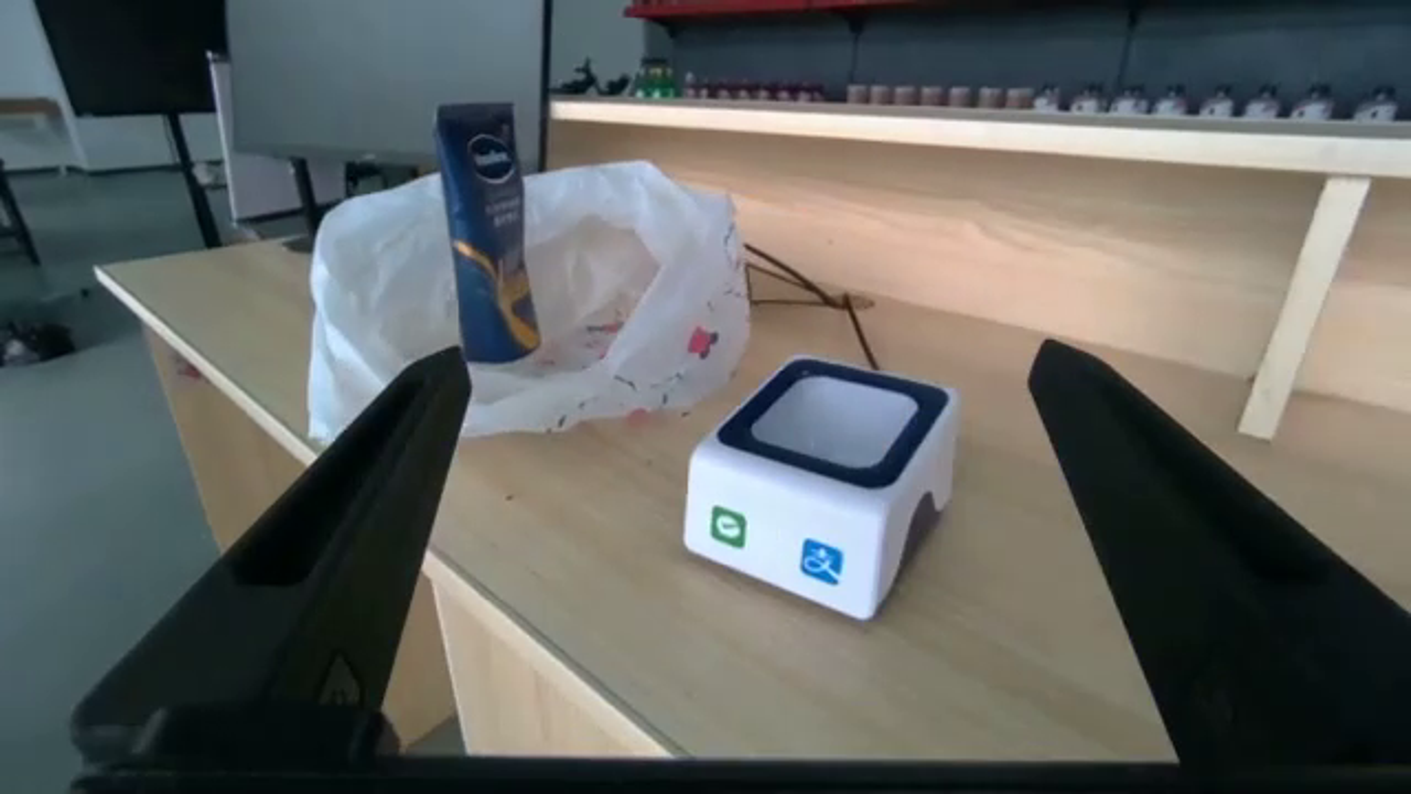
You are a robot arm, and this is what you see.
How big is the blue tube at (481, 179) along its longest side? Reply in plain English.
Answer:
Tip to tip, the blue tube at (481, 179) measures about 17.2 cm.
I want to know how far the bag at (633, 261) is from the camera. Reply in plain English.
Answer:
The estimated depth of the bag at (633, 261) from the camera is 65.9 cm.
